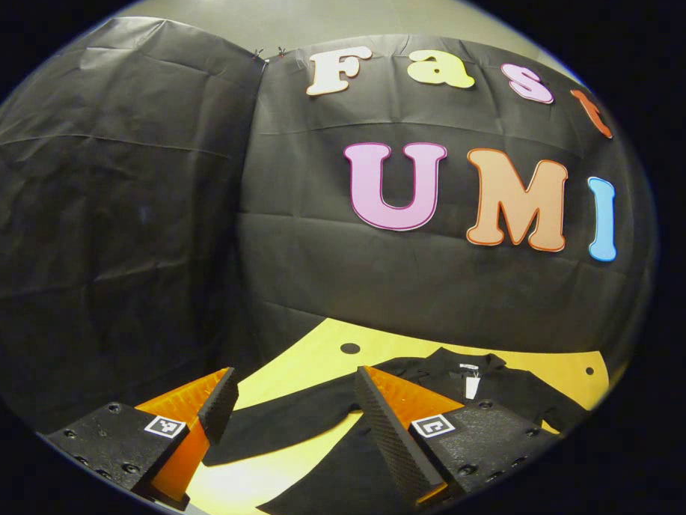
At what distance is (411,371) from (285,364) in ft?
0.94

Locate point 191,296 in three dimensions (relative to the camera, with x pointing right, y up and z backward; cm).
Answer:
(-47.3, -14.5, -62.6)

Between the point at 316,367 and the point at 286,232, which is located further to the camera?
the point at 286,232

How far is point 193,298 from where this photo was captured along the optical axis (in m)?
0.63

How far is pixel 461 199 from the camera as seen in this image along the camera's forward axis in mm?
583

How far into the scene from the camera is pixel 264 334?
85.2 centimetres

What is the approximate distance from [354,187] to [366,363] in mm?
545

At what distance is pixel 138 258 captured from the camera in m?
0.45

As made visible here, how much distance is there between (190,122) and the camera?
0.52 metres

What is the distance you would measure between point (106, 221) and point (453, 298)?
95.6 cm

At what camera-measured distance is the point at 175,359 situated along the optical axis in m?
0.55

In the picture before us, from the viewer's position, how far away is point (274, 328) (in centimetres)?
83.1

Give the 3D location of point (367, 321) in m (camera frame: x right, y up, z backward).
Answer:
(0.083, -0.226, -0.719)

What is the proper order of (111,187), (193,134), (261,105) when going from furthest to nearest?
1. (261,105)
2. (193,134)
3. (111,187)

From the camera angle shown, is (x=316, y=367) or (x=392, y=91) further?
(x=392, y=91)

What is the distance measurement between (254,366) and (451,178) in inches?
43.63

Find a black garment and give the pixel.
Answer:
(494, 392)

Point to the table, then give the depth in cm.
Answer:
[314, 352], 53.3 cm

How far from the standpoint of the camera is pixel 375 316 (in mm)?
709
